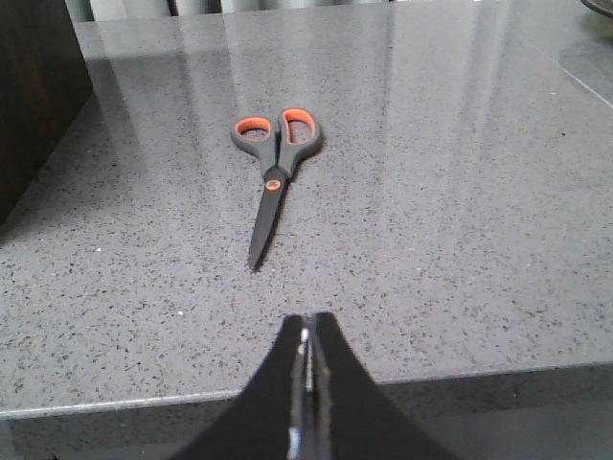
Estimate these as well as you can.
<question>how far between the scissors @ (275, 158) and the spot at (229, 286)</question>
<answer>13.0 centimeters.</answer>
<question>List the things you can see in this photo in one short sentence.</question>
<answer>I can see a pair of scissors, a speckled countertop, a dark object at the left edge, part of an object in the top right corner, and a dark gripper at the bottom.</answer>
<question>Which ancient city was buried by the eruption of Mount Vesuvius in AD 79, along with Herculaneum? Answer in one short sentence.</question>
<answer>Pompeii was buried by the eruption.</answer>
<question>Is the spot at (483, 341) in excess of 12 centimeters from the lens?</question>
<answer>Yep.</answer>
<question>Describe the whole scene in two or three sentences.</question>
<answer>A closed pair of scissors with dark blades and grey and orange handles lies on a speckled grey countertop. A dark object stands at the left edge, and part of another object shows in the top right corner. The dark tip of what looks like a gripper reaches in from the bottom of the view.</answer>
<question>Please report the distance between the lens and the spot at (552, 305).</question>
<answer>25.9 centimeters.</answer>
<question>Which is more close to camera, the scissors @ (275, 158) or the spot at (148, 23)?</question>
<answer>The scissors @ (275, 158).</answer>
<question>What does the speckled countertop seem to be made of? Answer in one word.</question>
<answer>Granite</answer>
